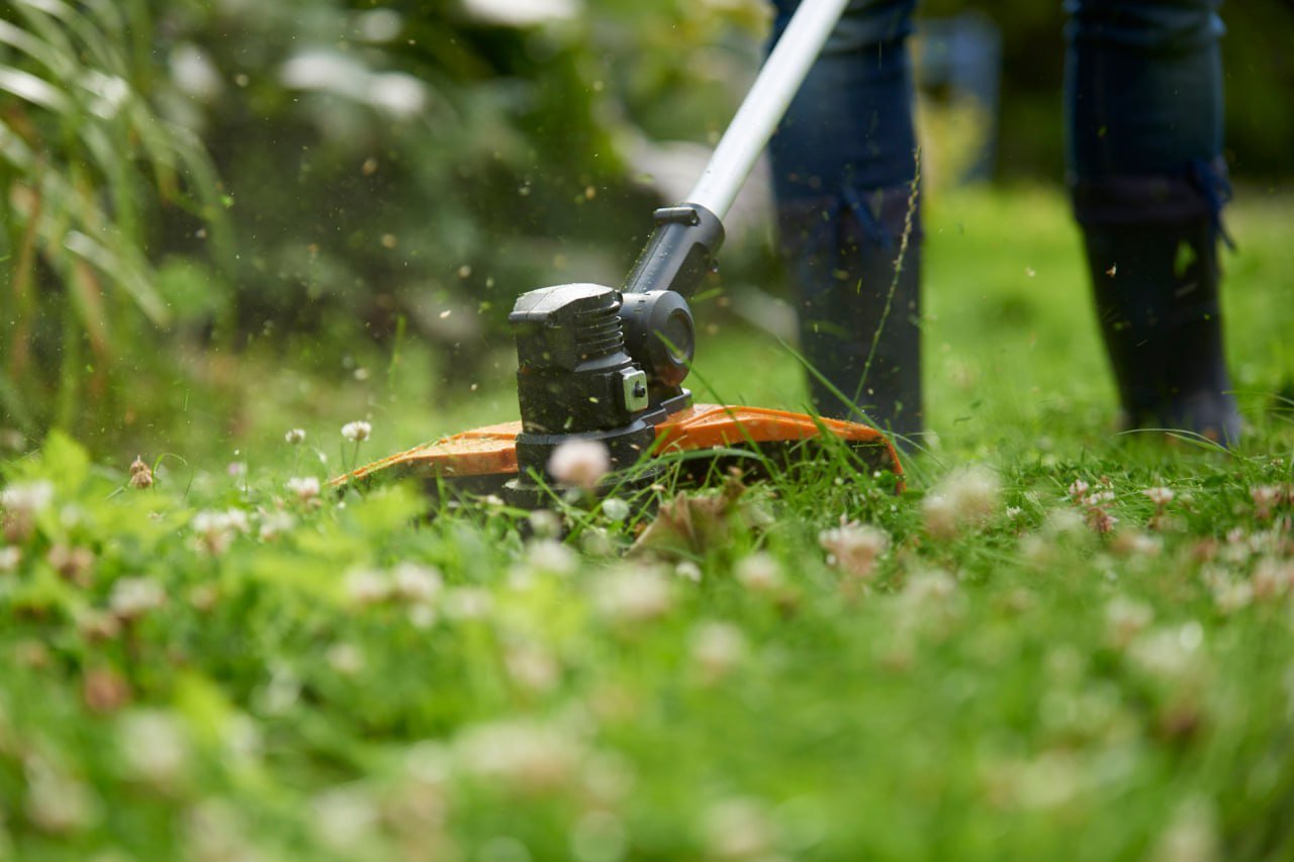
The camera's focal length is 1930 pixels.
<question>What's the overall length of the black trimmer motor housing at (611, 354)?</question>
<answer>approx. 0.199 m</answer>
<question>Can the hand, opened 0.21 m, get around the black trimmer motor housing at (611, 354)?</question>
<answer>yes</answer>
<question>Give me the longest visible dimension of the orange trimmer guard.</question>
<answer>approx. 0.318 m</answer>
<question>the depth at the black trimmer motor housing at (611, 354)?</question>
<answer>approx. 1.093 m</answer>
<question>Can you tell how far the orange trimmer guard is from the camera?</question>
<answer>approx. 1.104 m</answer>
